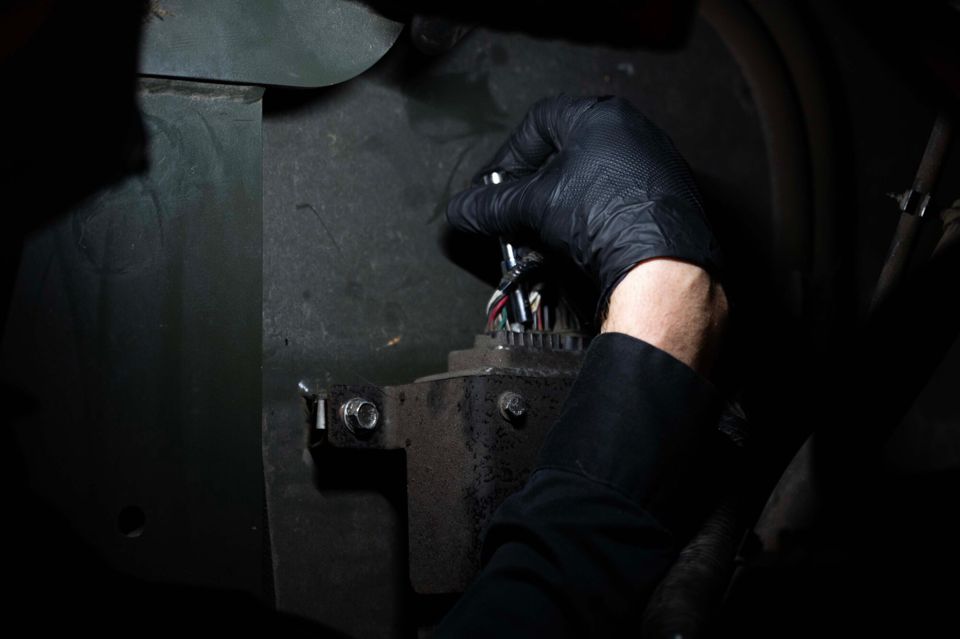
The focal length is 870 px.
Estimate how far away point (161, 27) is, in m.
0.58
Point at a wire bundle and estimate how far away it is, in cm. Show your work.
Pixel: (534, 300)
Endpoints: (496, 287), (579, 319)
Size in the image = sqrt((579 - 496)^2 + (319 - 287)^2) = 89 px
Actual size ≈ 6.9 cm
Distance from the camera = focal length * actual size / size in the image = 870 * 6.9 / 89 = 67.4 cm
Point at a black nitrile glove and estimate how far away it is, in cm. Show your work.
Pixel: (592, 191)
Endpoints: (485, 166), (705, 218)
Size in the image = sqrt((705 - 485)^2 + (218 - 166)^2) = 226 px
Actual size ≈ 15.3 cm
Distance from the camera = focal length * actual size / size in the image = 870 * 15.3 / 226 = 58.9 cm
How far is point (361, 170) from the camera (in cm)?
69.6
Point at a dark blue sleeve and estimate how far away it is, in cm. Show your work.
Pixel: (598, 503)
Endpoints: (514, 635), (684, 365)
Size in the image = sqrt((684 - 514)^2 + (635 - 365)^2) = 319 px
Actual size ≈ 18.4 cm
Distance from the camera = focal length * actual size / size in the image = 870 * 18.4 / 319 = 50.2 cm
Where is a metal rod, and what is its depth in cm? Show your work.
Pixel: (914, 211)
Endpoints: (871, 311), (946, 115)
Size in the image = sqrt((946 - 871)^2 + (311 - 115)^2) = 210 px
Actual size ≈ 15.3 cm
Distance from the camera = focal length * actual size / size in the image = 870 * 15.3 / 210 = 63.4 cm
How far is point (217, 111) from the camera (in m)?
0.61
